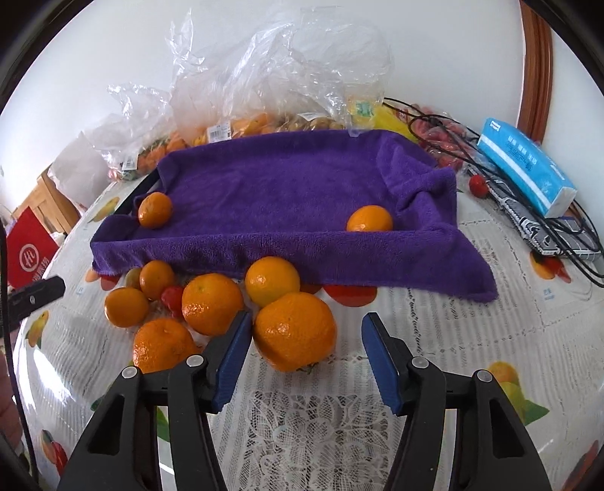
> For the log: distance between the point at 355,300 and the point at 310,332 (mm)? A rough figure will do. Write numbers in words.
fifty-five millimetres
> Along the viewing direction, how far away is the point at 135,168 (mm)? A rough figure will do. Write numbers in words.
three hundred fifteen millimetres
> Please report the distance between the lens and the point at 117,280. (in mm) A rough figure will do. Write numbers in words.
one hundred eighty millimetres
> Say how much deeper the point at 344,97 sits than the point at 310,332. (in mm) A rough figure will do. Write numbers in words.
one hundred ten millimetres
